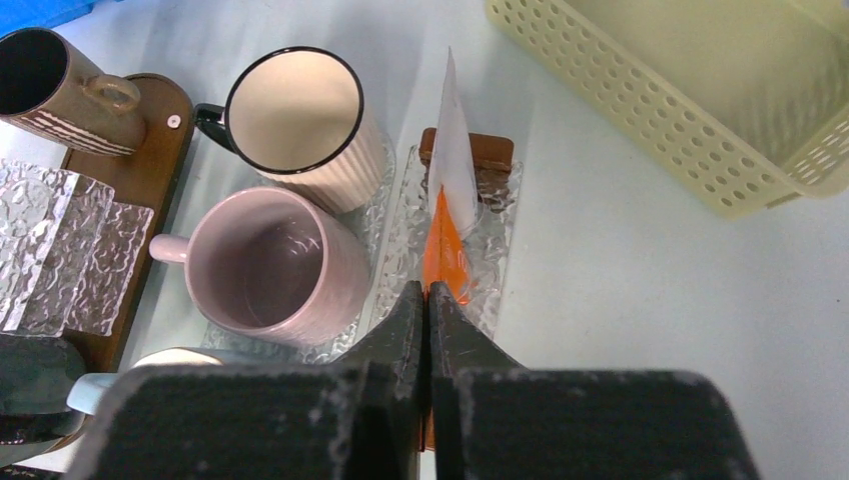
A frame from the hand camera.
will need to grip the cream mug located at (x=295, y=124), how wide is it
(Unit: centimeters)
Around 11.2 centimeters across.

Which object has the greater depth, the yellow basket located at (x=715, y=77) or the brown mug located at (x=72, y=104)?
Farther: the yellow basket

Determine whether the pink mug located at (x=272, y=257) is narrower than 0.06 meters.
No

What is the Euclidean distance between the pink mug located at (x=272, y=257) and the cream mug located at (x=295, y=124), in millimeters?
Estimated: 100 millimeters.

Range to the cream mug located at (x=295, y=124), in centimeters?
The depth is 31.1 centimeters.

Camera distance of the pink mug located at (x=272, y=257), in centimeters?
It's about 32.4 centimeters away.

